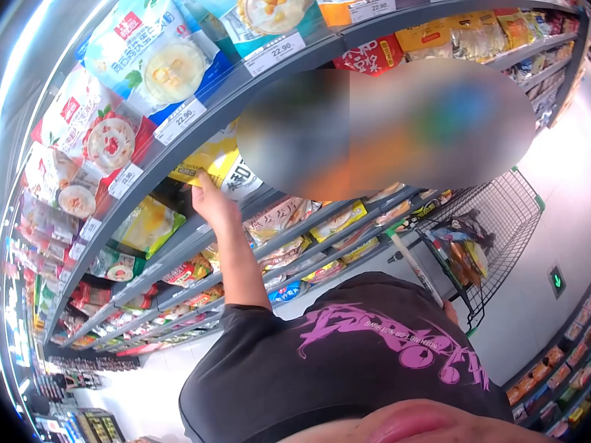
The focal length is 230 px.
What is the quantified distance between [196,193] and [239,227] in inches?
4.67

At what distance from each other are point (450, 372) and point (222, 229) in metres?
0.465

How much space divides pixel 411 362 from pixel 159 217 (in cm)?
71.6

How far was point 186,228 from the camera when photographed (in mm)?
647

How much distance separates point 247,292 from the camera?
45.6 centimetres

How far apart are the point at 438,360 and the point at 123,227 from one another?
842 millimetres

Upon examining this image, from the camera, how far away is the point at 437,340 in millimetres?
260

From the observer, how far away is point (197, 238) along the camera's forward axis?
61.5 cm

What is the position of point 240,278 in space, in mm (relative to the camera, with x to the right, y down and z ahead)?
(-112, 116, 450)

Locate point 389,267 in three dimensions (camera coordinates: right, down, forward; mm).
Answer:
(685, 346, 1552)

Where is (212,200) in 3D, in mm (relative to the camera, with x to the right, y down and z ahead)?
(-169, -42, 442)

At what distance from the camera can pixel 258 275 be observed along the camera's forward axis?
48.3 centimetres

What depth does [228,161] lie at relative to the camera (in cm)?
45.1

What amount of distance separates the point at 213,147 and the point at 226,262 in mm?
236

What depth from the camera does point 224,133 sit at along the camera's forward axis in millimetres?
426

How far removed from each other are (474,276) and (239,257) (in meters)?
0.989

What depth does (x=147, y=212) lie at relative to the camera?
58.8 centimetres

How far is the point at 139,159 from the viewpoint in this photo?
0.379m
